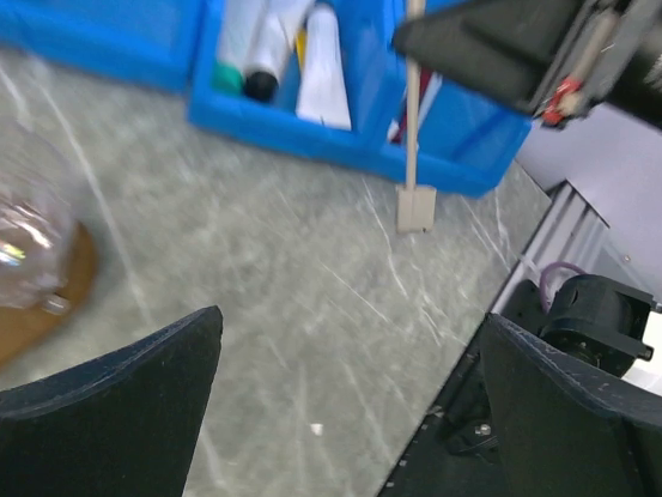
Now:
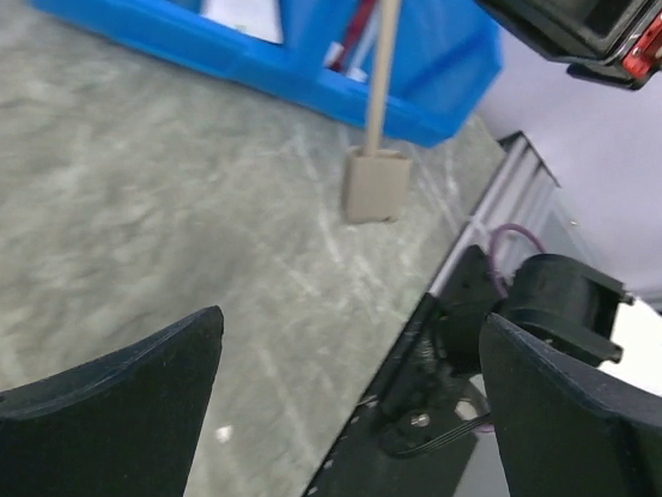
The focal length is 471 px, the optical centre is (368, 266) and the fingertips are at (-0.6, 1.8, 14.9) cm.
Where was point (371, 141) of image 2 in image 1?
[409, 180]
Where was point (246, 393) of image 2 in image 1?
[333, 397]
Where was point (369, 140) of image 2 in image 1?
[407, 179]
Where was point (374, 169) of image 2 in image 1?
[412, 199]
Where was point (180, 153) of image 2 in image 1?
[280, 214]
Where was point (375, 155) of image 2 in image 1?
[413, 189]
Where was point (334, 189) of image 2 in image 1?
[398, 236]
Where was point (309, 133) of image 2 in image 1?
[376, 194]
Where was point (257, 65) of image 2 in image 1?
[334, 146]
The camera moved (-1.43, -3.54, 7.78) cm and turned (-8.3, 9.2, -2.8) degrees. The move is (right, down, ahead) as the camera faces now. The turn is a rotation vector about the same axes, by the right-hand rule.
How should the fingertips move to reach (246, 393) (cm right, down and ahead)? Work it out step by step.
Match in image 1: (333, 397)
Lens distortion: small
Corrected for the turn = (333, 397) rotated by (8.3, -9.2, 2.8) degrees = (253, 324)
Disparity in y = 324 − 393 = -69 px
Pixels from centre = 324 − 266 = 58 px
Depth = (focal length × move down − pixels from centre × move ahead) ÷ disparity = (471 × (-3.54) − 58 × 7.78) ÷ (-69) = (-1667.34 − 451.24) ÷ (-69) = -2118.58 ÷ (-69) = 30.7 cm
Right of the camera = (x − centre x) × depth ÷ focal length = (246 − 368) × 30.7 ÷ 471 = -8.0 cm
Down from the camera = (y − centre y) × depth ÷ focal length = (393 − 266) × 30.7 ÷ 471 = 8.3 cm
Offset = (right, down, depth) − fingertips = (-8.0, 8.3, 30.7) − (-0.6, 1.8, 14.9) = (-7.4, 6.5, 15.8) cm
Between the fingers? no
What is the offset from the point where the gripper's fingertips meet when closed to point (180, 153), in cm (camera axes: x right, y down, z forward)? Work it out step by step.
Match in image 1: (280, 214)
Lens distortion: small
Corrected for the turn = (280, 214) rotated by (8.3, -9.2, 2.8) degrees = (199, 133)
Disparity in y = 133 − 153 = -20 px
Pixels from centre = 133 − 266 = -133 px
Depth = (focal length × move down − pixels from centre × move ahead) ÷ disparity = (471 × (-3.54) − (-133) × 7.78) ÷ (-20) = (-1667.34 − (-1034.74)) ÷ (-20) = -632.6 ÷ (-20) = 31.6 cm
Right of the camera = (x − centre x) × depth ÷ focal length = (180 − 368) × 31.6 ÷ 471 = -12.6 cm
Down from the camera = (y − centre y) × depth ÷ focal length = (153 − 266) × 31.6 ÷ 471 = -7.6 cm
Offset = (right, down, depth) − fingertips = (-12.6, -7.6, 31.6) − (-0.6, 1.8, 14.9) = (-12.0, -9.4, 16.7) cm
Between the fingers? no
